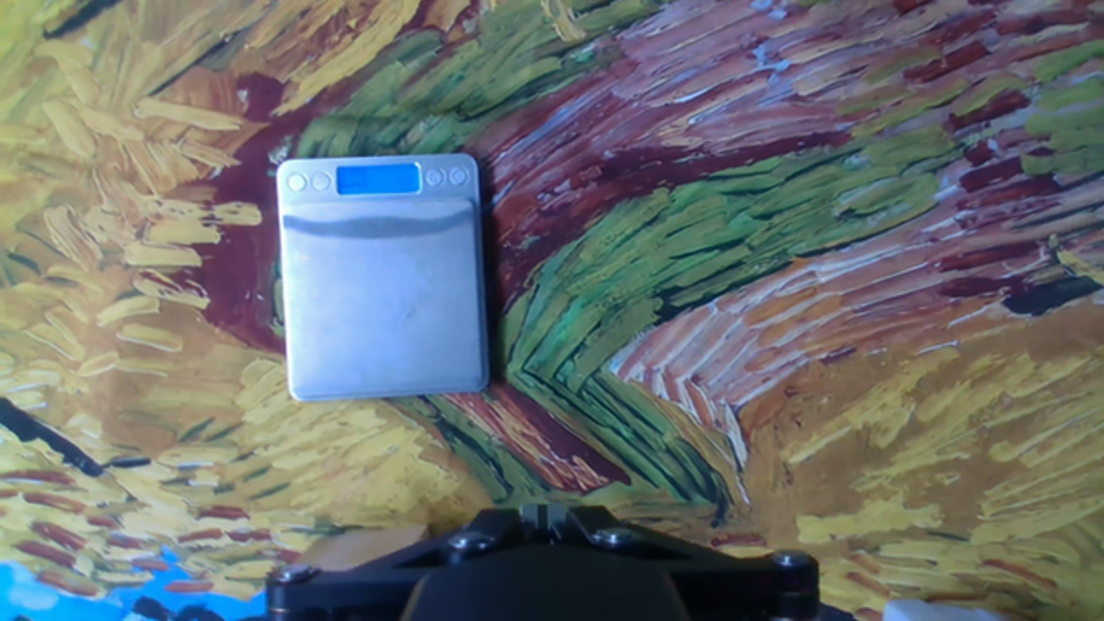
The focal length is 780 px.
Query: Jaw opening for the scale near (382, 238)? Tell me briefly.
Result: The scale near (382, 238): about 10.0 cm.
